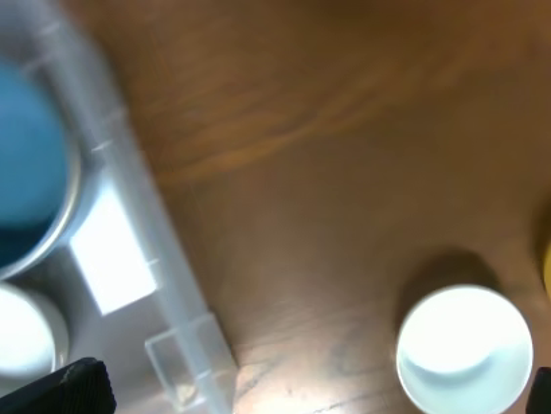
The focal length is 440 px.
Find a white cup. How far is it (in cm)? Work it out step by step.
Pixel: (465, 340)
Opposite edges: (397, 354), (532, 354)
Apparent size = 532 - 397 = 135 px
True size: about 11.9 cm
Depth = focal length * true size / apparent size = 440 * 11.9 / 135 = 38.8 cm
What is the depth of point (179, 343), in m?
0.415
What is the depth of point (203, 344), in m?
0.417
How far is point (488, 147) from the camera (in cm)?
41.3
